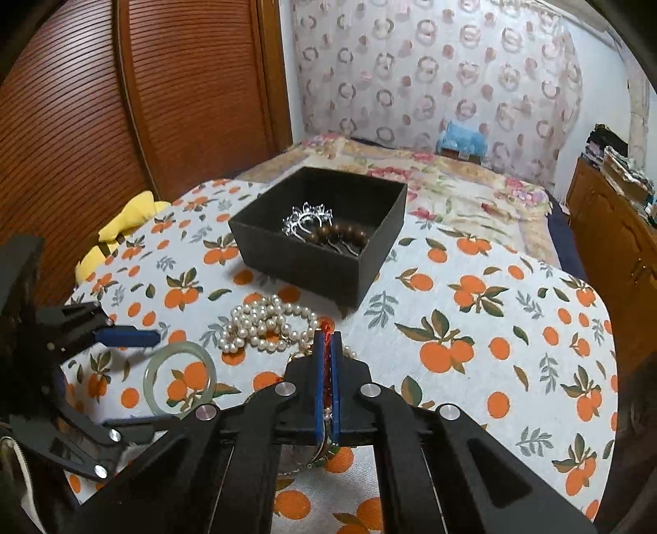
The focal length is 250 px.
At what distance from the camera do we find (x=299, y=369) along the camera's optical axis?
0.10 metres

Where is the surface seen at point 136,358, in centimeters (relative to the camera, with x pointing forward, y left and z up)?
(18.0, 18.1, -7.7)

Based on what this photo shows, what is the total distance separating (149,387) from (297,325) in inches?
5.71

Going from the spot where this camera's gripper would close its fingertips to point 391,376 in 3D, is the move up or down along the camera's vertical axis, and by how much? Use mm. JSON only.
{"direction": "down", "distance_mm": 33}

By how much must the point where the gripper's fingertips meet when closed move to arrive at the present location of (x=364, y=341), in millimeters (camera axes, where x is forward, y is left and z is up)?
(57, -27, -12)

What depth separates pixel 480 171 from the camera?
102.6 centimetres

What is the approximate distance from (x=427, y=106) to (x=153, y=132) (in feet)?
5.88

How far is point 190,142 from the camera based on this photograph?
80.8 cm

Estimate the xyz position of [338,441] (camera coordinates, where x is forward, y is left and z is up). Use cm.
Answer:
(6.5, -0.3, -4.9)

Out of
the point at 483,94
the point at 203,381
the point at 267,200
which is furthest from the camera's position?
the point at 483,94

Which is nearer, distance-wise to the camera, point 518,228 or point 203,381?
point 203,381

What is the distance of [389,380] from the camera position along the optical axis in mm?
162

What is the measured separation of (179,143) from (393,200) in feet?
3.07

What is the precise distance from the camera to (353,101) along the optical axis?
1.71 meters

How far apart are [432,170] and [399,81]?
1.03 metres

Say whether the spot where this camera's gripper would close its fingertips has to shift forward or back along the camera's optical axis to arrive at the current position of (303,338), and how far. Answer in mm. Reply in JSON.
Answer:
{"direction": "forward", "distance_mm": 56}

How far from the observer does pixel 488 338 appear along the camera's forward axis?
0.568ft

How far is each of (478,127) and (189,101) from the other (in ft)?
6.08

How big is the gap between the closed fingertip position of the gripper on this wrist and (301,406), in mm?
56

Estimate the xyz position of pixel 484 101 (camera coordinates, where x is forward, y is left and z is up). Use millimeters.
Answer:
(1228, -1135, 1271)

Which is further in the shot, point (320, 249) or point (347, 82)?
point (347, 82)

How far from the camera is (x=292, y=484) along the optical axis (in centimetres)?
11.6

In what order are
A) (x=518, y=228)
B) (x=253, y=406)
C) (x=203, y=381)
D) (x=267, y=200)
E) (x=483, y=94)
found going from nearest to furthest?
(x=253, y=406) < (x=203, y=381) < (x=267, y=200) < (x=518, y=228) < (x=483, y=94)

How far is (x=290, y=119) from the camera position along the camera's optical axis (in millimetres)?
1999

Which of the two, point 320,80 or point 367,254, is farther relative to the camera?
point 320,80

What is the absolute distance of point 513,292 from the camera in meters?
0.20

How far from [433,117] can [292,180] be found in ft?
6.15
